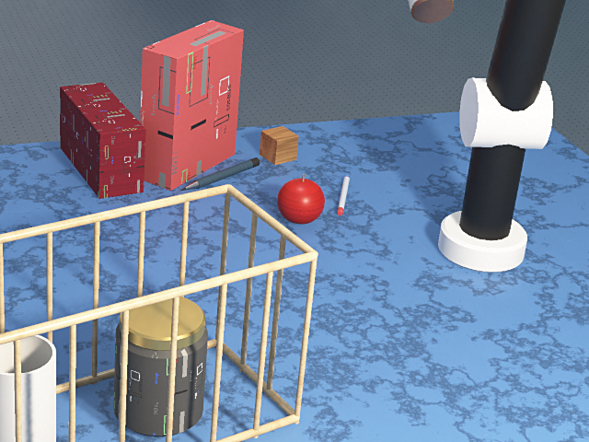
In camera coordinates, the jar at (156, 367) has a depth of 3.9 feet.
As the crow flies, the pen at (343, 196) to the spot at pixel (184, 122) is 0.8 feet.
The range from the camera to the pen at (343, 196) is 5.6 feet.
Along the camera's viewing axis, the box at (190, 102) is 5.5 feet out.
